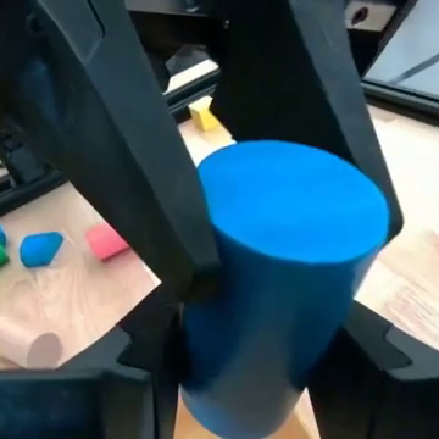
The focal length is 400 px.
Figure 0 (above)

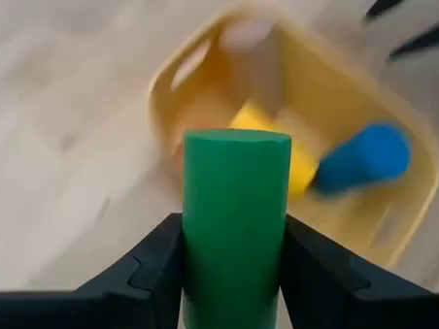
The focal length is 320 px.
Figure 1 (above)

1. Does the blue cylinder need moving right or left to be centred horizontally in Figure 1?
left
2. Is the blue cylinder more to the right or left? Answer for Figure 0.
right
